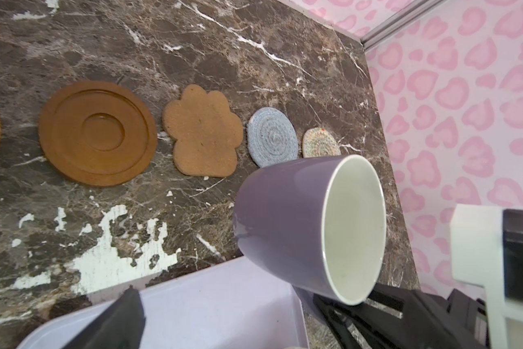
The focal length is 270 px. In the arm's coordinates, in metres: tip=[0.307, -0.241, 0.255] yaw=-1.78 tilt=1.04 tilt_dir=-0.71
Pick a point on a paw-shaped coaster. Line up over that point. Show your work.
Paw-shaped coaster: at (201, 122)
Spot straight below the gripper: (110, 284)
Offset right in the image ~ 0.071 m
Offset up in the image ~ 0.184 m
Image right, in the arm's axes = (cos(yaw), sin(yaw)) = (cos(-1.78), sin(-1.78)) = (-0.208, -0.978)
Image up, in the arm's axes = (-sin(yaw), cos(yaw)) = (0.978, -0.208)
Move = offset right * image right + offset up * image up = 0.071 * (-0.208, -0.978) + 0.184 * (0.978, -0.208) = (0.165, -0.108) m
Goal = tip + move = (0.307, -0.241) + (0.165, -0.108) = (0.472, -0.349) m
Distance to move = sqrt(0.165**2 + (-0.108)**2) = 0.197 m
Lined up before the move (within 0.02 m)? 0.197 >= 0.02, so no
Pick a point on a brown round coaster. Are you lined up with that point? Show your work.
Brown round coaster: at (98, 126)
Spot straight below the gripper: (110, 284)
Offset right in the image ~ -0.042 m
Offset up in the image ~ 0.145 m
Image right, in the arm's axes = (cos(yaw), sin(yaw)) = (cos(-1.78), sin(-1.78)) = (-0.208, -0.978)
Image up, in the arm's axes = (-sin(yaw), cos(yaw)) = (0.978, -0.208)
Move = offset right * image right + offset up * image up = -0.042 * (-0.208, -0.978) + 0.145 * (0.978, -0.208) = (0.151, 0.011) m
Goal = tip + move = (0.307, -0.241) + (0.151, 0.011) = (0.458, -0.230) m
Distance to move = sqrt(0.151**2 + 0.011**2) = 0.151 m
Lined up (within 0.02 m)? 0.151 >= 0.02, so no
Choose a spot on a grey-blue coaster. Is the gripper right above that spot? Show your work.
Grey-blue coaster: at (271, 136)
Spot straight below the gripper: (110, 284)
Offset right in the image ~ 0.194 m
Offset up in the image ~ 0.199 m
Image right, in the arm's axes = (cos(yaw), sin(yaw)) = (cos(-1.78), sin(-1.78)) = (-0.208, -0.978)
Image up, in the arm's axes = (-sin(yaw), cos(yaw)) = (0.978, -0.208)
Move = offset right * image right + offset up * image up = 0.194 * (-0.208, -0.978) + 0.199 * (0.978, -0.208) = (0.154, -0.231) m
Goal = tip + move = (0.307, -0.241) + (0.154, -0.231) = (0.461, -0.472) m
Distance to move = sqrt(0.154**2 + (-0.231)**2) = 0.278 m
Lined up (within 0.02 m)? 0.278 >= 0.02, so no
